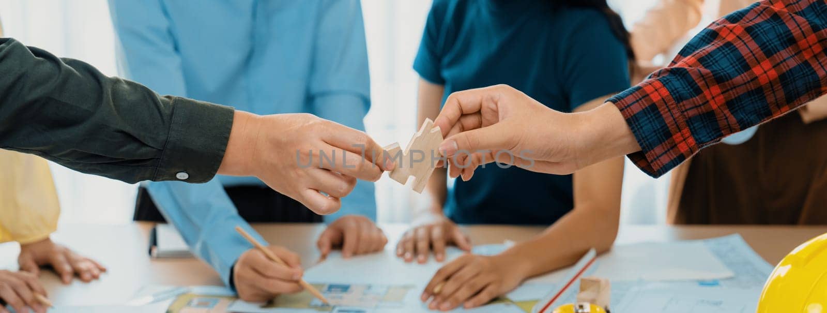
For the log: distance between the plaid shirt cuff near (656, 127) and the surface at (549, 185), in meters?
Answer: Estimated: 0.60 m.
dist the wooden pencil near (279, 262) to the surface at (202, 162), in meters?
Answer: My estimate is 0.28 m.
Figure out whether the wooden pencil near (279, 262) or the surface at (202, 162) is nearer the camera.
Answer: The surface at (202, 162) is the nearer one.
